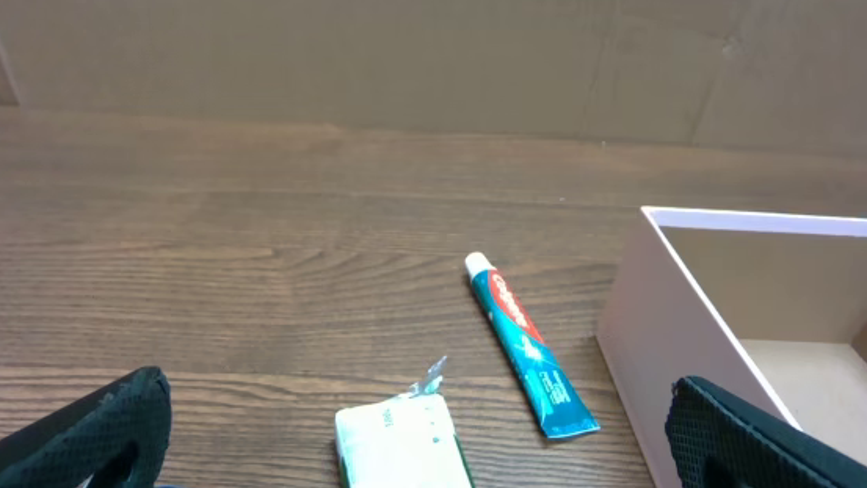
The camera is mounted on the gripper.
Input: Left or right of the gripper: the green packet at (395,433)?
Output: Easy: left.
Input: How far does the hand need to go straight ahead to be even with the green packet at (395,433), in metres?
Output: 0.099 m or so.
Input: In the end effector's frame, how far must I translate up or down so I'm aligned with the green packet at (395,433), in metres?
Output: Move 0.127 m down.
